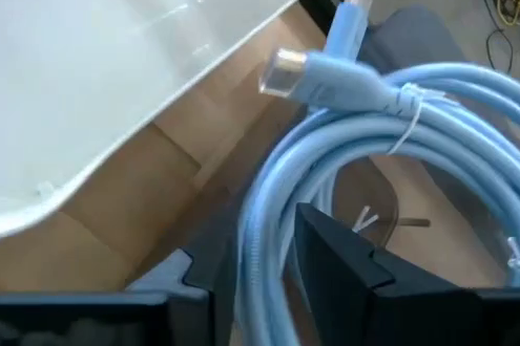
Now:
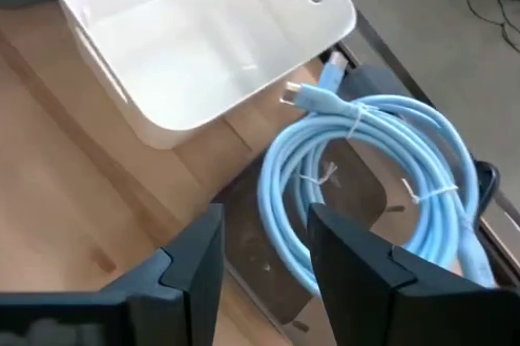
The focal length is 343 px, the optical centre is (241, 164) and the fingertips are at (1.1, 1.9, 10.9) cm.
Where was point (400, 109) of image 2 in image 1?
[467, 89]
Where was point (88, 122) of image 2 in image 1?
out of view
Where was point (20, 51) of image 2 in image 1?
out of view
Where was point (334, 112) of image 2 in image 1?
[369, 108]
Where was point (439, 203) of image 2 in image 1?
out of view
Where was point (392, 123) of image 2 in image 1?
[468, 120]
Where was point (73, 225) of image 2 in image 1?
out of view
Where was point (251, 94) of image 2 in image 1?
[197, 81]
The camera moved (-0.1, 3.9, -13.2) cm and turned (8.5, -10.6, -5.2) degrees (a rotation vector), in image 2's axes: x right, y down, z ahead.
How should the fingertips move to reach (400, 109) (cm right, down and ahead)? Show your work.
Match in image 1: (467, 89)
Lens distortion: small
Without the rotation = (467, 89) rotated by (-8.5, 10.6, 5.2) degrees = (571, 160)
Parallax in x = 571 - 400 = 171 px
Pixels from centre = 571 - 241 = 330 px
Depth = (focal length * move right - pixels from centre * move ahead) / parallax = (343 * (-0.1) - 330 * (-13.2)) / 171 = (-34.3 - (-4356)) / 171 = 4321.7 / 171 = 25.3 cm
Right of the camera: about 11.9 cm
Down from the camera: about -4.1 cm
From the fingertips = (right, down, depth) - fingertips = (11.9, -4.1, 25.3) - (1.1, 1.9, 10.9) = (10.8, -6.0, 14.4) cm
Would the fingertips close on that exact spot? no
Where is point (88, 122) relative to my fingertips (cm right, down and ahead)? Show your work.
Match in image 1: out of view, so can't triangulate
Depth by eye: about 26.5 cm
Right of the camera = (x - centre x) * depth / focal length = (88 - 241) * 26.5 / 343 = -11.8 cm
Down from the camera = (y - centre y) * depth / focal length = (122 - 164) * 26.5 / 343 = -3.2 cm
From the fingertips = (right, down, depth) - fingertips = (-11.8, -3.2, 26.5) - (1.1, 1.9, 10.9) = (-12.9, -5.1, 15.6) cm
Would the fingertips close on that exact spot? no
